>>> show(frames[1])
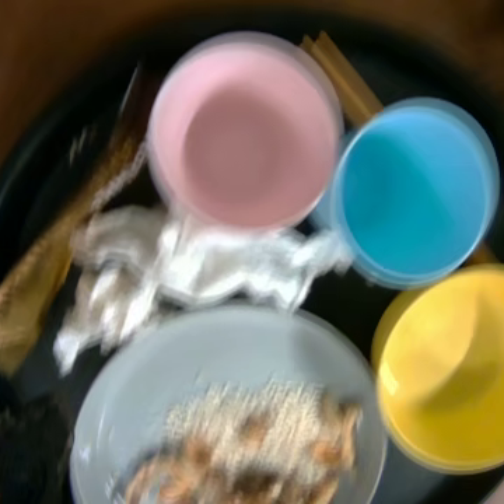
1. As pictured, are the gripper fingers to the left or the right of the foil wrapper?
right
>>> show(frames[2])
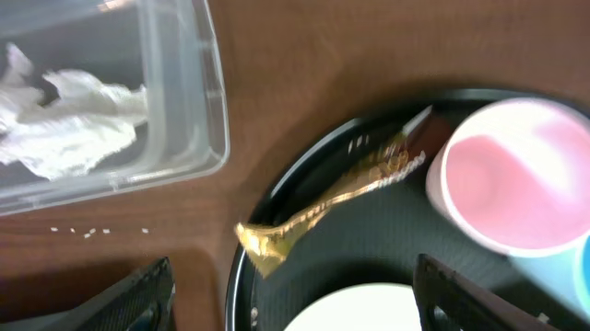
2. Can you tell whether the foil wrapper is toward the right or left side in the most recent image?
right
